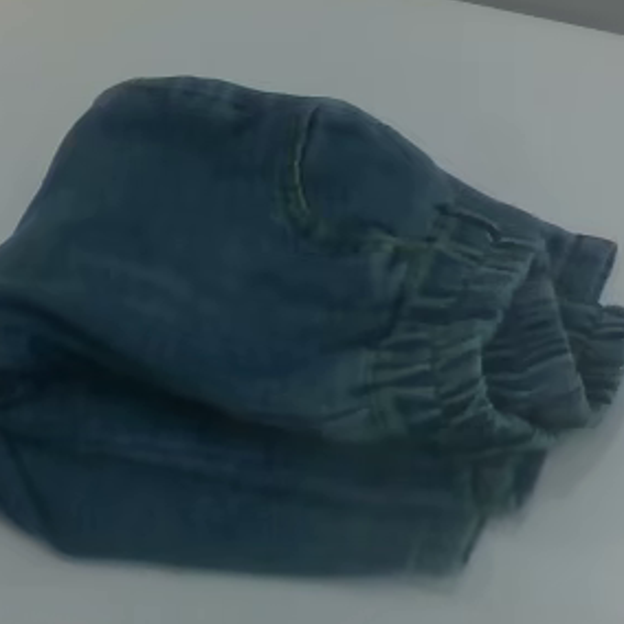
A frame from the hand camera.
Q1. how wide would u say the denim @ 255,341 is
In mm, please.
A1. 241 mm wide.

